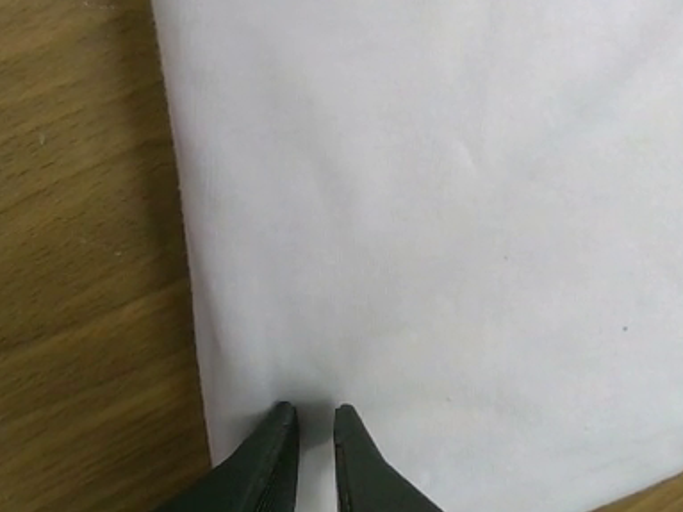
The estimated depth of point [127, 22] from the camera is 12 centimetres.
The distance between the camera and point [446, 186] comes out to 14 centimetres.
Seen from the camera, point [298, 195] lies at a depth of 13 centimetres.
Measured from the camera, point [184, 257] is 13 centimetres away.
The distance between the lens and point [238, 152] is 12 centimetres.
